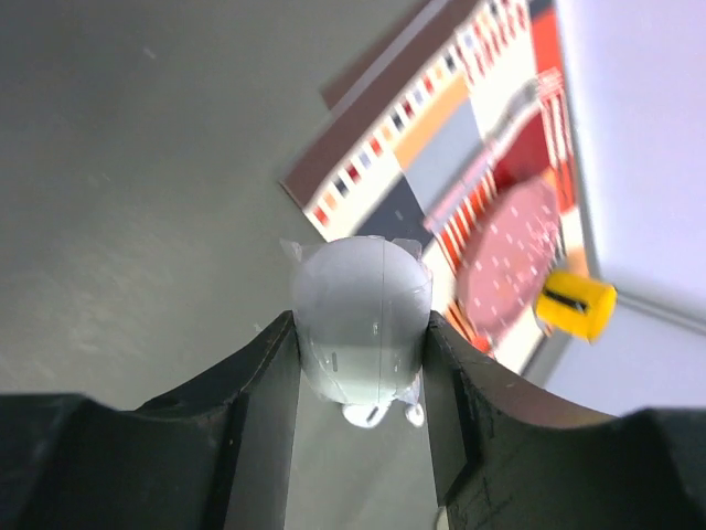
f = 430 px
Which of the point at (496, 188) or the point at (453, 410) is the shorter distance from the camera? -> The point at (453, 410) is closest.
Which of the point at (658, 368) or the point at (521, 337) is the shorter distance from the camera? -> The point at (521, 337) is closest.
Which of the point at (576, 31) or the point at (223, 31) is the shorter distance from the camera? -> The point at (223, 31) is closest.
